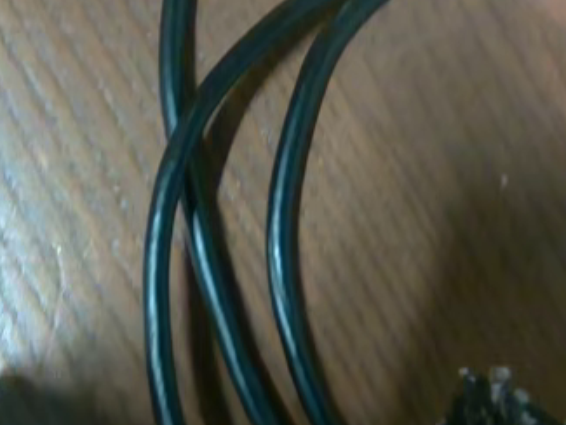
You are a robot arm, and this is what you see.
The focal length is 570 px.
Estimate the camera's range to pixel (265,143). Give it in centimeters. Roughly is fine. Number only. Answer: 11
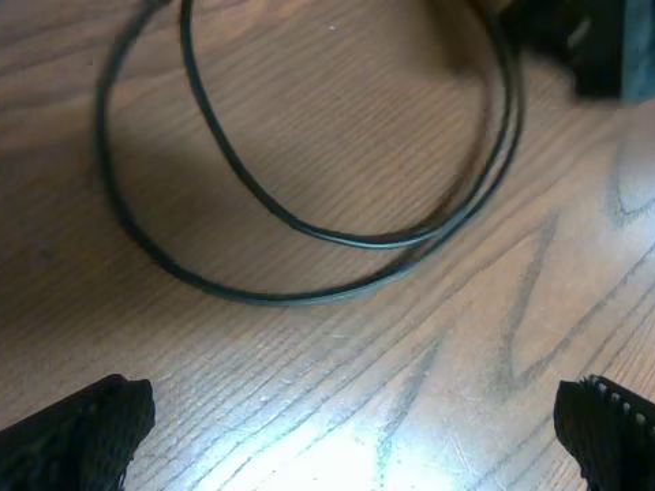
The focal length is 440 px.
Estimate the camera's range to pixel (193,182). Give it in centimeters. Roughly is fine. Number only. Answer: 20
